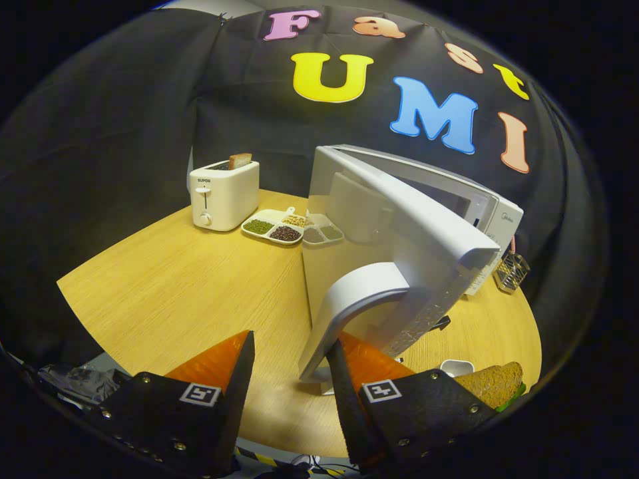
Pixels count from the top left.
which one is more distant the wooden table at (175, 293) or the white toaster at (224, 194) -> the white toaster
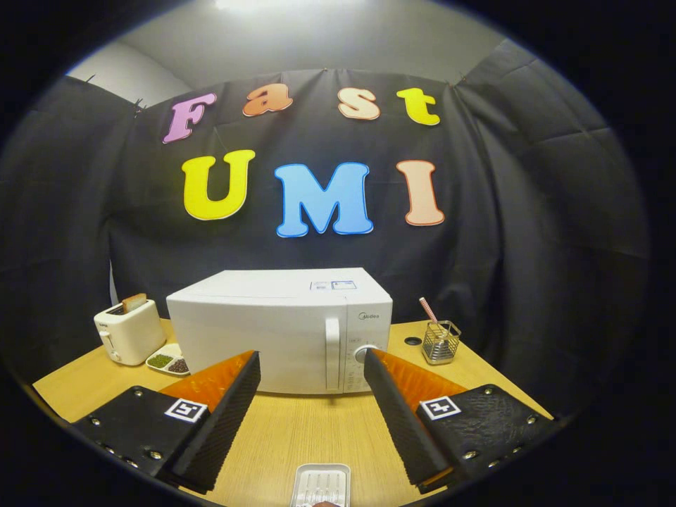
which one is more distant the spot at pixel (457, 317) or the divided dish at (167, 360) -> the spot at pixel (457, 317)
